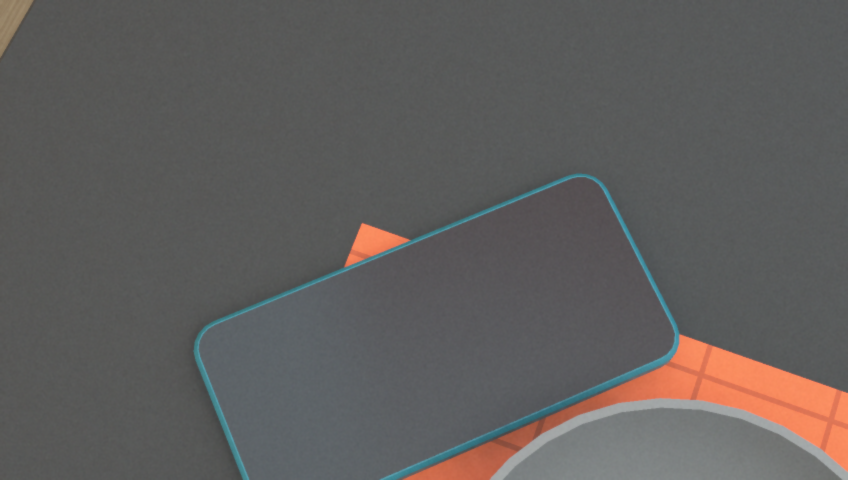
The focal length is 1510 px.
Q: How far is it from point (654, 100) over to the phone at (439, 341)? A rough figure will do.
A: approximately 13cm
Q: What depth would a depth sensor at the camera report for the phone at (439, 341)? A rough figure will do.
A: approximately 53cm
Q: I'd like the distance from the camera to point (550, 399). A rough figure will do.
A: approximately 52cm
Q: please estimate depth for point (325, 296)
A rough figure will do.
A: approximately 53cm
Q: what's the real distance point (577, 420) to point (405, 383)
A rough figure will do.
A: approximately 8cm
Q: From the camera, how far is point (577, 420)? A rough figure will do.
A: approximately 47cm
